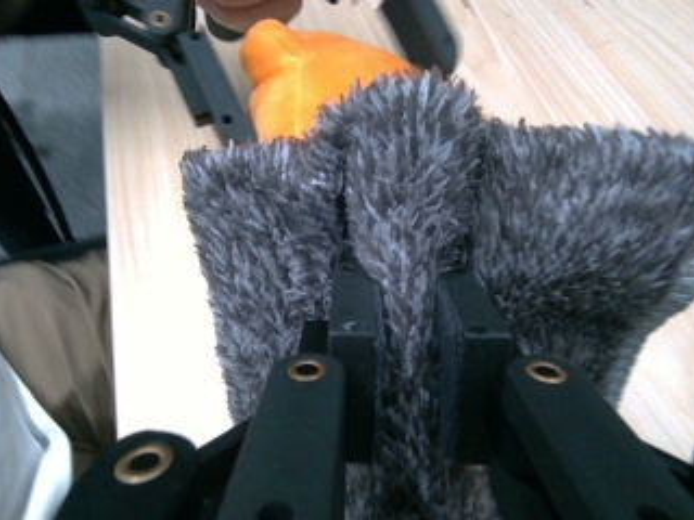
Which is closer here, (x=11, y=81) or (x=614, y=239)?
(x=614, y=239)

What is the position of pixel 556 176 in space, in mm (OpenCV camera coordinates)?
(35, -14, 79)

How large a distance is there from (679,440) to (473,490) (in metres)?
0.153

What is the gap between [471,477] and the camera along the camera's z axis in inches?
3.36

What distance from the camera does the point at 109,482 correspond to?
5.3cm

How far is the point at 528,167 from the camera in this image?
79 millimetres

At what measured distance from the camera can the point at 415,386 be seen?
8.2cm

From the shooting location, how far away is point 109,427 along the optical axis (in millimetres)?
304

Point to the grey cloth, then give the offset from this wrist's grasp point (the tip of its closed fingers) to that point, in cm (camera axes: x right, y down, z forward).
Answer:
(545,228), offset (2.4, -1.2, -3.2)

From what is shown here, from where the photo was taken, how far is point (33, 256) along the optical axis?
0.448 metres

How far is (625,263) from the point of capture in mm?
78

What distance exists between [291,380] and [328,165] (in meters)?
0.037

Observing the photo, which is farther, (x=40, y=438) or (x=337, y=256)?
(x=40, y=438)

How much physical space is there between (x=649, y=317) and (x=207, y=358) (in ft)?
0.591

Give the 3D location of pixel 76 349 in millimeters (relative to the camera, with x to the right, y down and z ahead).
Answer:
(-176, 59, 308)

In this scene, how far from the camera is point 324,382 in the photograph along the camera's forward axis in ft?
0.211

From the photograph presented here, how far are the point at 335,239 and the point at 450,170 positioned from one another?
0.081ft

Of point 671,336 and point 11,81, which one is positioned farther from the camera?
point 11,81
